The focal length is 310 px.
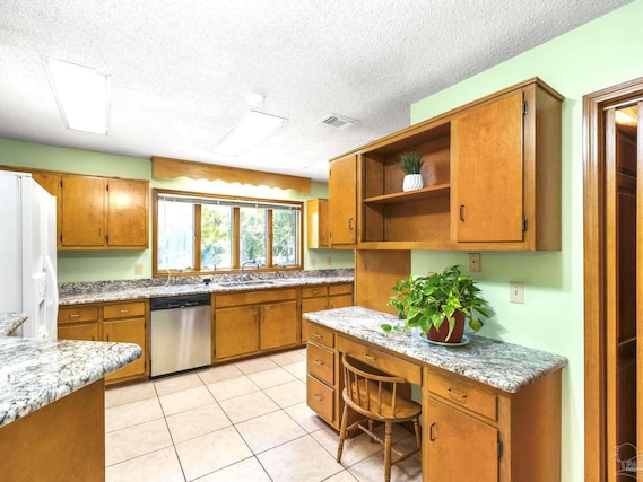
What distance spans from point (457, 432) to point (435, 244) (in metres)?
0.99

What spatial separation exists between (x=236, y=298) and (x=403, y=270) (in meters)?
2.12

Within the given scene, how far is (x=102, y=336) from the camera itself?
9.88 feet

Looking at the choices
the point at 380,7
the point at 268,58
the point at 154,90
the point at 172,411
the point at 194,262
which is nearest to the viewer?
the point at 380,7

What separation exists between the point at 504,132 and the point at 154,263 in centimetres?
381

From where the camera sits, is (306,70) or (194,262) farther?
(194,262)

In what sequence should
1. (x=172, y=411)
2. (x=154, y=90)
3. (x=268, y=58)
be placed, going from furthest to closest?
(x=172, y=411), (x=154, y=90), (x=268, y=58)

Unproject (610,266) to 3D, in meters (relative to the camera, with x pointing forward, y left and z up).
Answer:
(1.56, -1.40, -0.13)

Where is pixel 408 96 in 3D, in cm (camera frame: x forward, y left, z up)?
(234, -64, 107)

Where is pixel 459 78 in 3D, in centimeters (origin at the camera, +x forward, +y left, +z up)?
(209, -90, 107)

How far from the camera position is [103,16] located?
4.81 ft

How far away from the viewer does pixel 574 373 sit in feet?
5.23

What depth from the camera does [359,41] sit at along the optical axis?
1.69m

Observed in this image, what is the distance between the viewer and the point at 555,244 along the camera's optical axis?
163 cm

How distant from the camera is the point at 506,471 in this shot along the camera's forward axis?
1316 mm

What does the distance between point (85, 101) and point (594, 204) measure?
3.29 meters

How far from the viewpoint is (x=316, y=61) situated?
6.16 ft

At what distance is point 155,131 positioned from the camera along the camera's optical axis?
9.53 ft

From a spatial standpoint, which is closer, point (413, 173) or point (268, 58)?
point (268, 58)

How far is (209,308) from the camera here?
3554mm

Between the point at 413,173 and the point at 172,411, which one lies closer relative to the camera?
the point at 413,173

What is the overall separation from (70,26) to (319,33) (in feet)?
4.07

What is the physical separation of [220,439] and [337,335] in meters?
1.15
